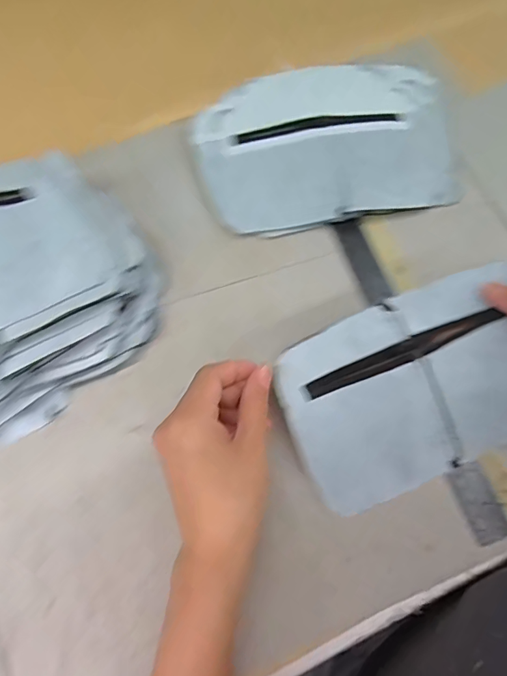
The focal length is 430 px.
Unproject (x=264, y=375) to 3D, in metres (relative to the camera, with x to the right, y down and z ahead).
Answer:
(0.007, 0.025, 0.290)

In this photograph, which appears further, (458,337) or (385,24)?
(385,24)

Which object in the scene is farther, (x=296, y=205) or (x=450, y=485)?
(x=296, y=205)

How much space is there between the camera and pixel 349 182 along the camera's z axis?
1.247 feet

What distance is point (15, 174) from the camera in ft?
1.056

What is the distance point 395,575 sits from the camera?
0.305 m

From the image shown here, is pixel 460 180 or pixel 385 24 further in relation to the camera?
pixel 385 24

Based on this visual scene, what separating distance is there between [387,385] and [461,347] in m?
0.061

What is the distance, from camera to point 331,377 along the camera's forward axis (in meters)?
0.327

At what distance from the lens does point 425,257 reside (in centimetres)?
38.3

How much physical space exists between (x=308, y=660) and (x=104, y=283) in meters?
0.290

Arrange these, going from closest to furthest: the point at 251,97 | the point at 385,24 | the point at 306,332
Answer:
the point at 306,332, the point at 251,97, the point at 385,24

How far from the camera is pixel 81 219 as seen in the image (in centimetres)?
32.6

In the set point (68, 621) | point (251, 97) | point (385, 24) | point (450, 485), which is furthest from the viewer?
point (385, 24)

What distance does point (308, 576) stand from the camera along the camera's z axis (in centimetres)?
29.6

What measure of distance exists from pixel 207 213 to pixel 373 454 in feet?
0.809

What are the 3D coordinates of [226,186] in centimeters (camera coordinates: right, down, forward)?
(-2.4, -13.8, 39.4)

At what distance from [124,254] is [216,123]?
17.6cm

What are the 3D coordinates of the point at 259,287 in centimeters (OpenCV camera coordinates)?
(0.5, -4.4, 37.5)

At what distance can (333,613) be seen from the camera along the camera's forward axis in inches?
11.47

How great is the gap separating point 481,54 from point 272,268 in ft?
1.355

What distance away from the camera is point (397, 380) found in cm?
31.4

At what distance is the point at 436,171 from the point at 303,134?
0.412 feet
